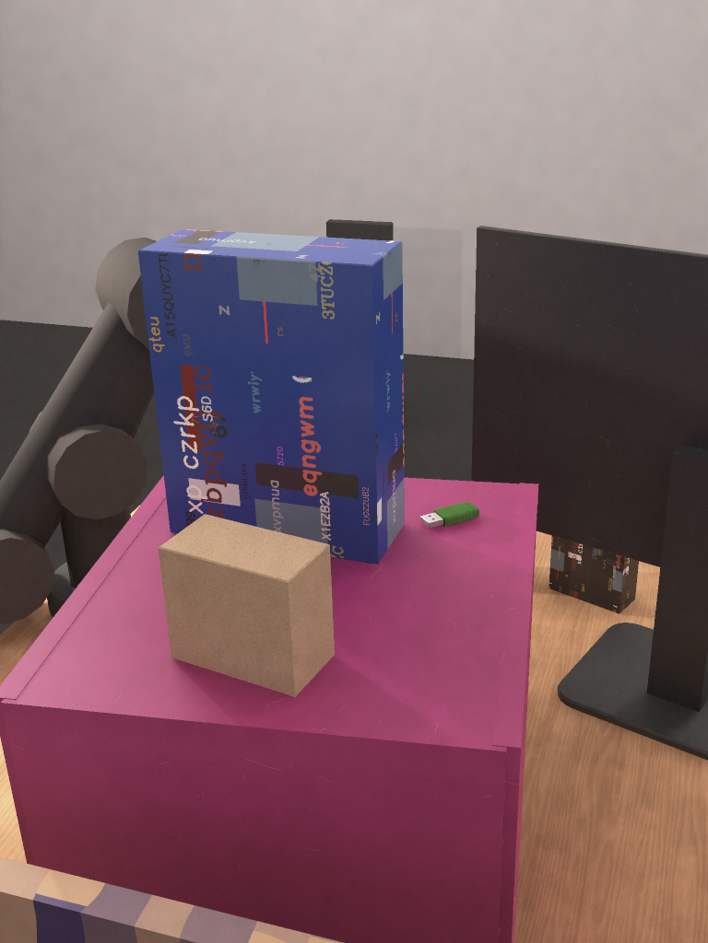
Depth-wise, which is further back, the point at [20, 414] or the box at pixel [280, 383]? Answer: The point at [20, 414].
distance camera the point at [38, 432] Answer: Around 1191mm.
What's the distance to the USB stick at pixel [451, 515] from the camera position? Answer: Around 768mm.
